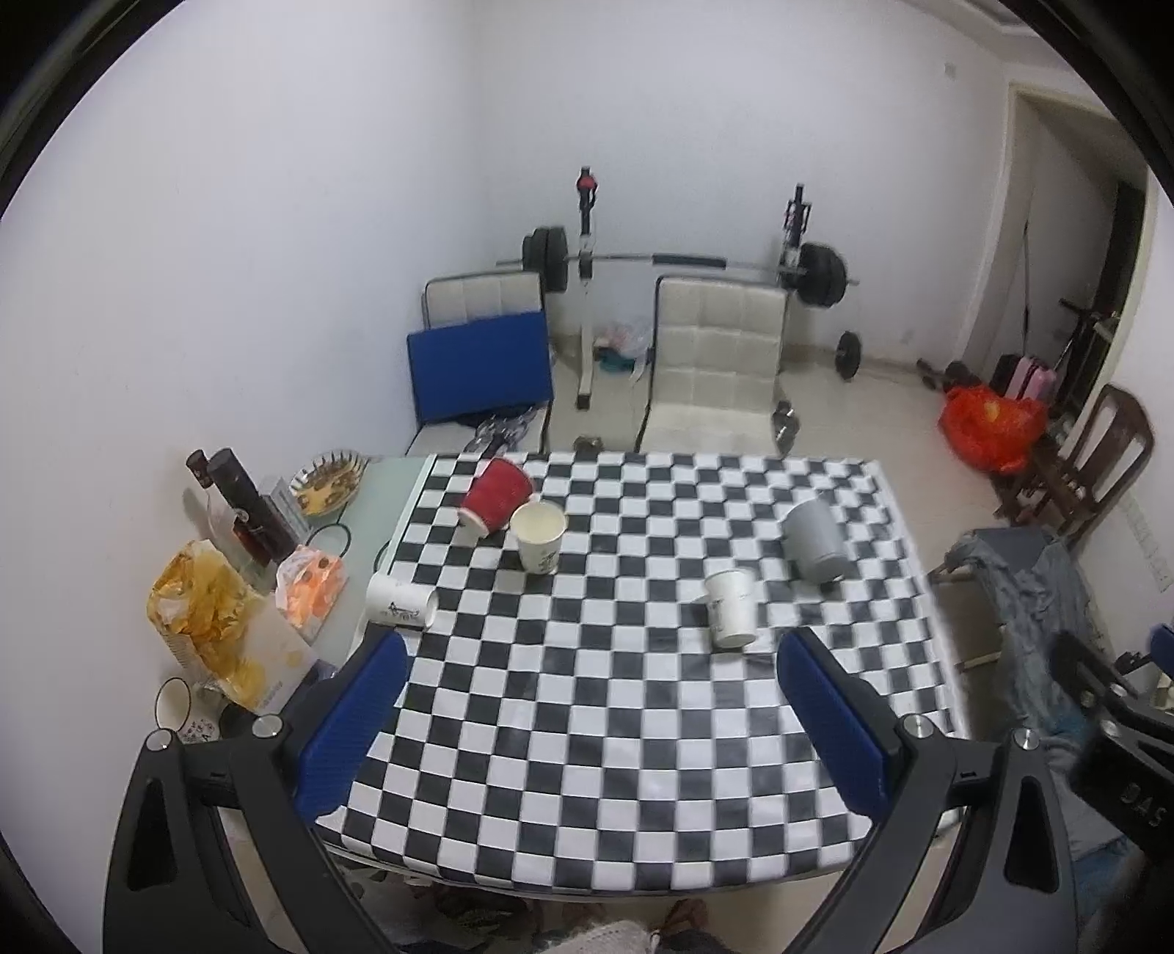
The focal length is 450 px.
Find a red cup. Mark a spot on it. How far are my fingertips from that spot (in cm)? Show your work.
Where the fingertips would meet: at (588, 614), depth: about 13.1 cm
Red cup: at (497, 492), depth: about 71.1 cm
Ahead = object depth - fingertip depth = 71.1 - 13.1 = 58.0 cm
Right of the fingertips: about -14.6 cm
Down from the fingertips: about -4.1 cm
Total distance = sqrt(ahead^2 + right^2 + down^2) = sqrt(58.0^2 + (-14.6)^2 + (-4.1)^2) = 59.9 cm
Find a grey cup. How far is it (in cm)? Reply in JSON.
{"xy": [813, 540], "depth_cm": 61.7}
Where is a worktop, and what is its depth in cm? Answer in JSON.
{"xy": [588, 734], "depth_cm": 51.4}
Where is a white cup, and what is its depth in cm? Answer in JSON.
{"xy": [731, 607], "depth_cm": 56.7}
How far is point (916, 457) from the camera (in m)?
1.937
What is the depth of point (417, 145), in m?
1.092
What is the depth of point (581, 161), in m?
1.775
